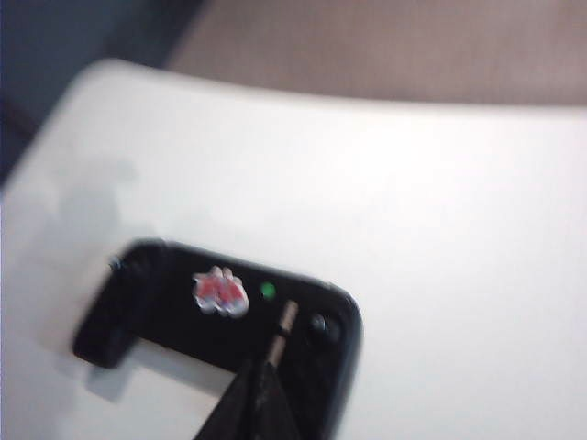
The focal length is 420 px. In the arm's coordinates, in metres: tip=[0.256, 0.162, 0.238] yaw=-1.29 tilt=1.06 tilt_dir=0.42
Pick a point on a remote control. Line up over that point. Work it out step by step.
Remote control: pixel (182, 321)
Spot straight below the gripper: (365, 425)
Gap right in the picture ≈ -0.134 m
Gap up in the picture ≈ 0.068 m
Picture right, in the arm's axes = (cos(yaw), sin(yaw)) = (cos(-1.29), sin(-1.29)) = (0.277, -0.961)
Picture up, in the arm's axes = (-sin(yaw), cos(yaw)) = (0.961, 0.277)
Move = gap right · picture right + gap up · picture up = -0.134 · (0.277, -0.961) + 0.068 · (0.961, 0.277) = (0.028, 0.148) m
Target = tip + move = (0.256, 0.162) + (0.028, 0.148) = (0.284, 0.310) m
Distance to move = √(0.028² + 0.148²) = 0.151 m
Lined up before the move (within 0.02 m)? 0.151 ≥ 0.02, so no
